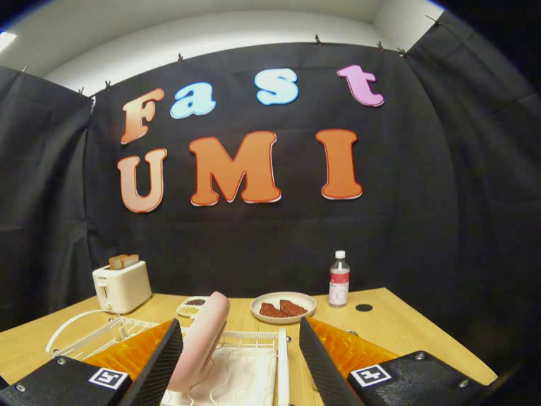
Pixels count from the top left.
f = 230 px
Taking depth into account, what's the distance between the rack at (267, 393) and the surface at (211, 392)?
Best guess: 9.2 cm.

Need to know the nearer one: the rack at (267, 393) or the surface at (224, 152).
The rack at (267, 393) is closer to the camera.

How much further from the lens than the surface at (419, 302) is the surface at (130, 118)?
Around 18.2 cm, I think.

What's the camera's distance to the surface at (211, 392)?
Roughly 23.5 cm from the viewpoint.

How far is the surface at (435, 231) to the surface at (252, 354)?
Around 85.9 cm.

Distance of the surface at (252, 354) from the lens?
The depth is 36.5 cm.

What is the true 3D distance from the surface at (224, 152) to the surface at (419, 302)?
Around 108.3 cm.

